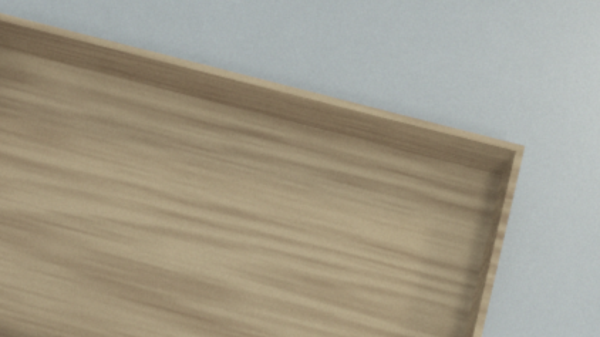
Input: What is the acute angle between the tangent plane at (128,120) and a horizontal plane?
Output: 0 deg.
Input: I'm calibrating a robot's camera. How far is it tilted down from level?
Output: 71 deg.
